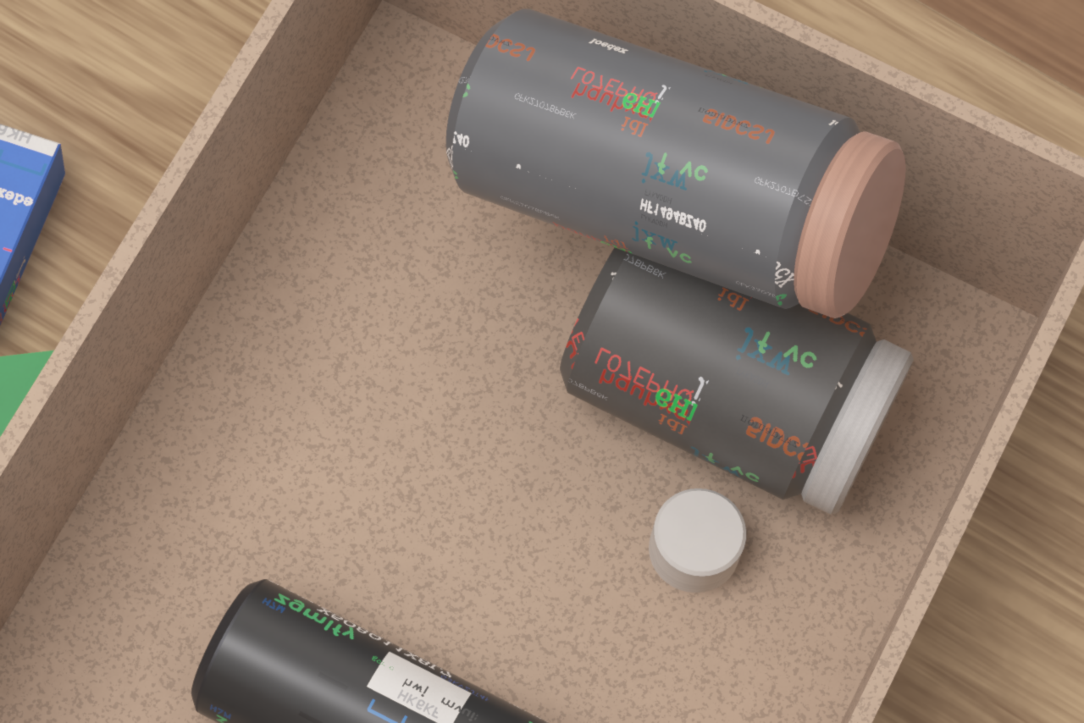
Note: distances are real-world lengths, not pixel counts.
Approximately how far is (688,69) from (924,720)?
0.840 ft

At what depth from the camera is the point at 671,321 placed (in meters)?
1.17

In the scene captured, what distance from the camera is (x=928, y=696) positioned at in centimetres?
119.7

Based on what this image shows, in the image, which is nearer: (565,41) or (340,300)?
(565,41)

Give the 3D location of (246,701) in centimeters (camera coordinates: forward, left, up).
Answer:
(112.9, 10.3, -11.8)

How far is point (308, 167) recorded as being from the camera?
125.7 centimetres

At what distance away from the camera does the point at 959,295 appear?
1.25 m

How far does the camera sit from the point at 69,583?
118.7 centimetres

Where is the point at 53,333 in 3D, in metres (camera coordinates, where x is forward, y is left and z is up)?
(1.227, 0.184, 0.010)

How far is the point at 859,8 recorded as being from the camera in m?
1.30

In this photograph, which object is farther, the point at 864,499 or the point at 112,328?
the point at 864,499

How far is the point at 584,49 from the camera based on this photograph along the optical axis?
114.5 cm

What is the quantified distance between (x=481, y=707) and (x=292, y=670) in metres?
0.07

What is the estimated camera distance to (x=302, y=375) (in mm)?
1224

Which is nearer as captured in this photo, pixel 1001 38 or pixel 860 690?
pixel 860 690

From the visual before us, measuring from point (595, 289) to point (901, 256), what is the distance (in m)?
0.15

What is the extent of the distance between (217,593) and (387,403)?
0.321 feet

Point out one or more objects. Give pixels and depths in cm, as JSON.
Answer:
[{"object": "cylinder", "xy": [697, 540], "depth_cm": 118.6}]
